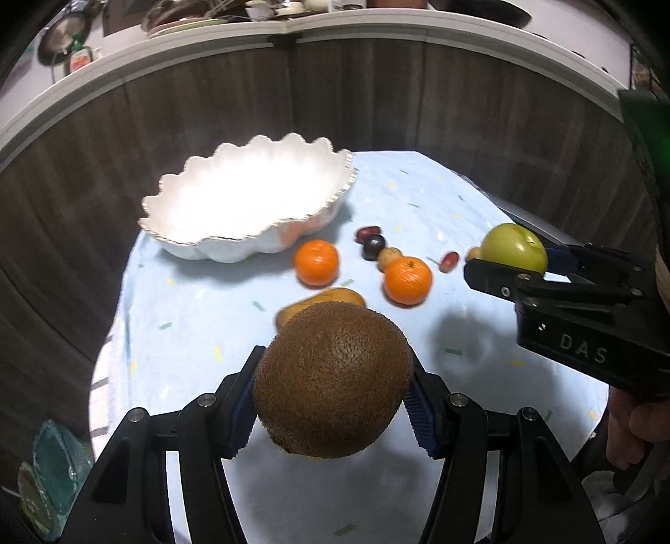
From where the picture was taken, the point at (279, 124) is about 62.4 cm away.
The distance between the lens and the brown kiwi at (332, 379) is 7.2 cm.
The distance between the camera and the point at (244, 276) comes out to 26.5 cm.
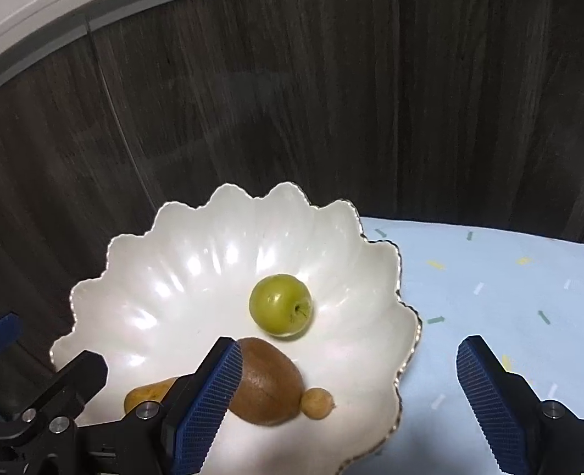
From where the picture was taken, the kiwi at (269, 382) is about 19.7 cm away.
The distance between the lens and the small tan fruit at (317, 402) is 20.4 cm.
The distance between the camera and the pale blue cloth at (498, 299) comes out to 25.5 cm.
